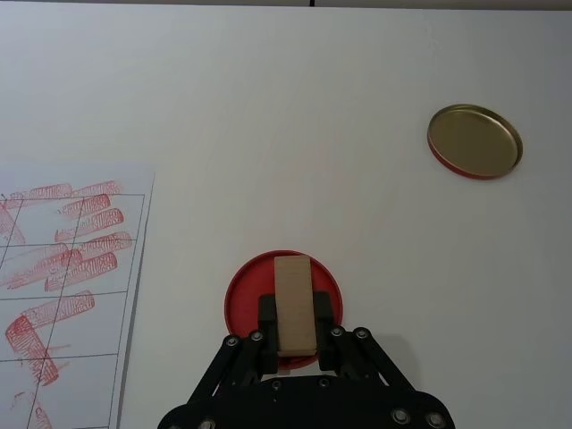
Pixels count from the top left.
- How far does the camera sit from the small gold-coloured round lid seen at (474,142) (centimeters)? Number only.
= 25.2
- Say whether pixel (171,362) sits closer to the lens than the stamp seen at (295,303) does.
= no
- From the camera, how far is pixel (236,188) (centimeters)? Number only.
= 23.5
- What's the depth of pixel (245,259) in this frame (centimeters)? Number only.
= 21.3
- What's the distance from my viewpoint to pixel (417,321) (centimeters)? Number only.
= 19.8
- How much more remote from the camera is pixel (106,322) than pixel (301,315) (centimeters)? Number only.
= 3.5
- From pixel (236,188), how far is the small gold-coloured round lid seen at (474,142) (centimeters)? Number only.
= 17.3
